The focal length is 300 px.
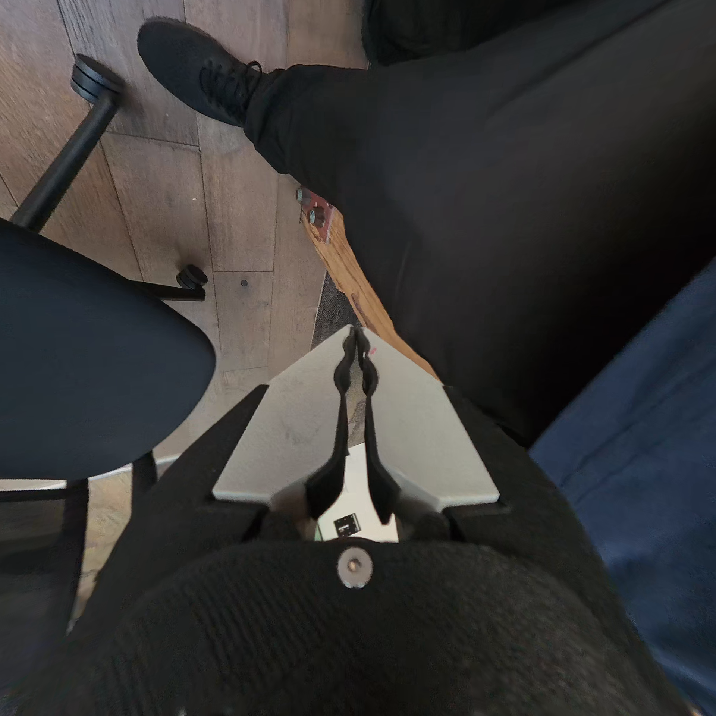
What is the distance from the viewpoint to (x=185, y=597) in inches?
1.82

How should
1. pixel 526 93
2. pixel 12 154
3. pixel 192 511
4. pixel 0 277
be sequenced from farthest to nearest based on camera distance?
pixel 12 154, pixel 0 277, pixel 526 93, pixel 192 511

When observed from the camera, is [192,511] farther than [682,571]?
No

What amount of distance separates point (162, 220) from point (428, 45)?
0.628 m

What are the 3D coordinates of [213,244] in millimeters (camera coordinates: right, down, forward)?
(-374, -294, 776)

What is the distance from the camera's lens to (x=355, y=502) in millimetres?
2216

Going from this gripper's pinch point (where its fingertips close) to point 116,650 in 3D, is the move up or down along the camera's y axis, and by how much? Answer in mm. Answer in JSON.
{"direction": "down", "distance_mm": 55}

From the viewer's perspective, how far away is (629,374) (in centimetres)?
10.9

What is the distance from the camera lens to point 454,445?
76 millimetres

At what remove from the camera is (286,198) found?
762 mm

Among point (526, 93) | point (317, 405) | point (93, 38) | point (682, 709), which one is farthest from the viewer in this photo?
point (93, 38)

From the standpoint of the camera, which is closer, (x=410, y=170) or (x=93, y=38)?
(x=410, y=170)

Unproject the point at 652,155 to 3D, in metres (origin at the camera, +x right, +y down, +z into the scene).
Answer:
(0.111, -0.076, 0.113)

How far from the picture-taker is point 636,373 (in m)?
0.107

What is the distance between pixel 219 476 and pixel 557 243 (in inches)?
6.42

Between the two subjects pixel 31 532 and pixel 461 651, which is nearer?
pixel 461 651

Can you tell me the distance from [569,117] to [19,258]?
446 millimetres

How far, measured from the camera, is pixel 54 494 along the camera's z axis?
0.552 m

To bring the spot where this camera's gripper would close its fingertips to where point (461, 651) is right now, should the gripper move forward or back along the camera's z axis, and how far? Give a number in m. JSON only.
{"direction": "back", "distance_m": 0.111}

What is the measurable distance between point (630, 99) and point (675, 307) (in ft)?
0.286

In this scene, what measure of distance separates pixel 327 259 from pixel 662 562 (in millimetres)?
680

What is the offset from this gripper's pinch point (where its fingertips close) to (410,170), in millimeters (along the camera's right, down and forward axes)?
(35, -111, 49)

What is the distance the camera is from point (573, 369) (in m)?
0.144

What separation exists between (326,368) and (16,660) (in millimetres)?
723

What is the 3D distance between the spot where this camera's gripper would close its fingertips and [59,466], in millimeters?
622

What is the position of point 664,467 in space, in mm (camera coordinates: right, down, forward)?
(108, 39, 106)

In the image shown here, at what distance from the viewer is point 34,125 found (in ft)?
1.688
